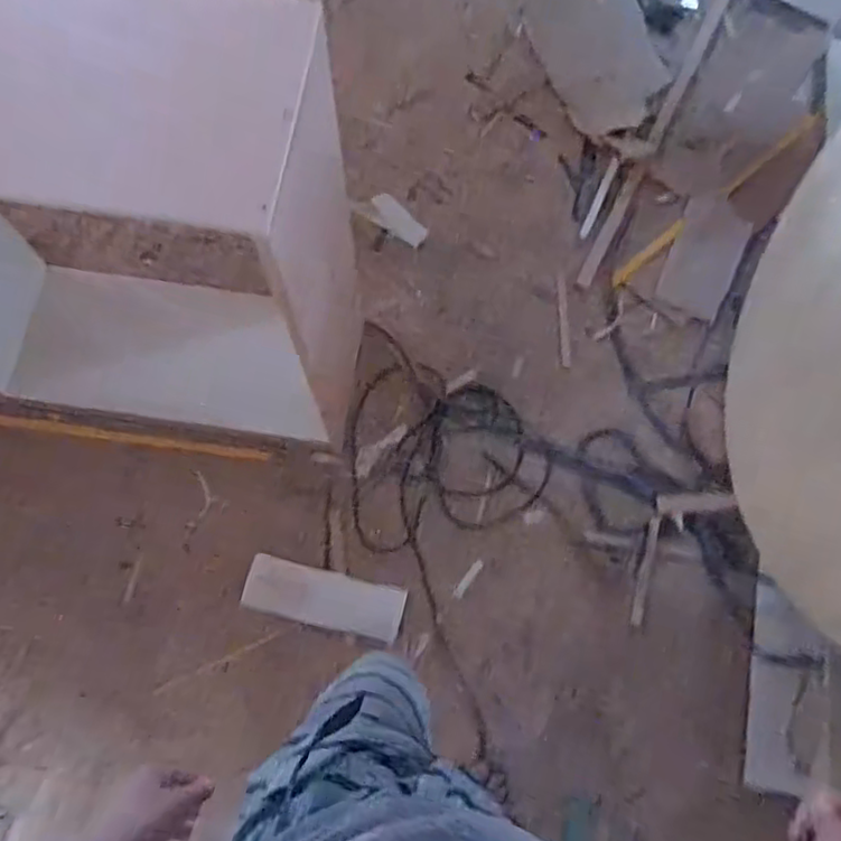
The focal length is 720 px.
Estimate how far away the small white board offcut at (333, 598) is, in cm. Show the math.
Edges: (245, 578), (402, 619)
True span: about 32.8 cm
Span in the image = sqrt((402 - 245)^2 + (619 - 578)^2) = 162 px
Distance = focal length * true span / span in the image = 720 * 32.8 / 162 = 145.8 cm
